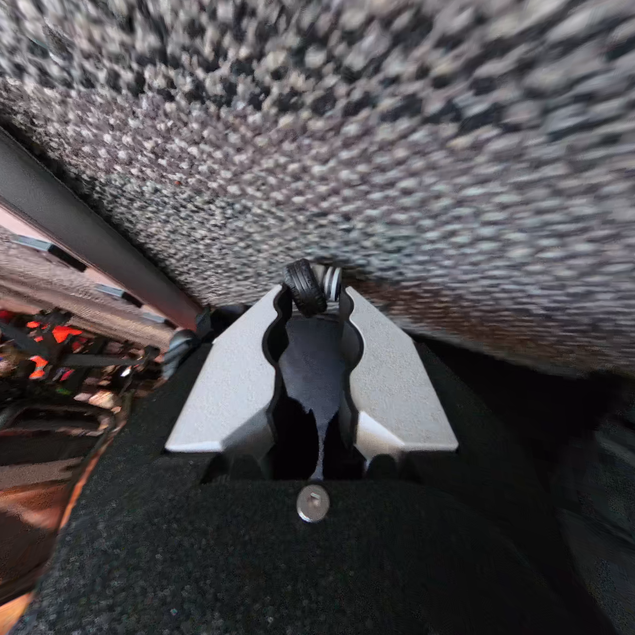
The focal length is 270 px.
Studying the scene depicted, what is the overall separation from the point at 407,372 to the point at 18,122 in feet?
0.65

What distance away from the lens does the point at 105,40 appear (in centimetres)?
7.5

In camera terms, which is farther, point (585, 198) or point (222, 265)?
point (222, 265)

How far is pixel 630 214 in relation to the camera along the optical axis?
76 millimetres

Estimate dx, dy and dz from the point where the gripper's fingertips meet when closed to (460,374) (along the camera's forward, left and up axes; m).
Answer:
(0.024, -0.095, -0.052)

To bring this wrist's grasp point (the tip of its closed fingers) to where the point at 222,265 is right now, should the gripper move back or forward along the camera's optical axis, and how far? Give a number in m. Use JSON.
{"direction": "forward", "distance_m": 0.040}

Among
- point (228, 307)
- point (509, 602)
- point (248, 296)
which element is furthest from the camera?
point (228, 307)

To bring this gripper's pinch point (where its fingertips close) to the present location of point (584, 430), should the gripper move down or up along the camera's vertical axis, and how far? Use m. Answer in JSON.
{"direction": "down", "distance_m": 0.074}

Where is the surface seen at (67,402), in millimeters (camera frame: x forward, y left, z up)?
(1078, 1010, -346)

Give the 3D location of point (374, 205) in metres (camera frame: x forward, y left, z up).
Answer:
(0.100, -0.022, 0.042)

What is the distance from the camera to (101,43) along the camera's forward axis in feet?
0.25

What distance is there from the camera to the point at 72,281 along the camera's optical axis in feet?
1.38

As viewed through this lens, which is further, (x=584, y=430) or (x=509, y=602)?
(x=584, y=430)

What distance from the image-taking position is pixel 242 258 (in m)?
0.17

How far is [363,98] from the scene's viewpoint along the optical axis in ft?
0.23

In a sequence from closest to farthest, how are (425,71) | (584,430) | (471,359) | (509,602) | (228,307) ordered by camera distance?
(509,602)
(425,71)
(584,430)
(471,359)
(228,307)

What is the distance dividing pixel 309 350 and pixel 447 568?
0.487 feet

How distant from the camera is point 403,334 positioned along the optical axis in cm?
10.0

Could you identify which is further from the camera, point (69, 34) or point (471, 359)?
point (471, 359)

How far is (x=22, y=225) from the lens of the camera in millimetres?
148

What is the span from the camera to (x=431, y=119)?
0.07 m

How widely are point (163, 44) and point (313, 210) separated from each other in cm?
6.4

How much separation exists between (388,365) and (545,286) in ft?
0.27

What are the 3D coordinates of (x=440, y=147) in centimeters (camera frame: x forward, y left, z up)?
(7.5, -3.4, 4.8)

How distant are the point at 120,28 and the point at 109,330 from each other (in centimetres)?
150.4

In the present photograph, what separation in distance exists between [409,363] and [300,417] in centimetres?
10.4

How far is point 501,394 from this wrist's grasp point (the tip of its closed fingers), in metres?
0.13
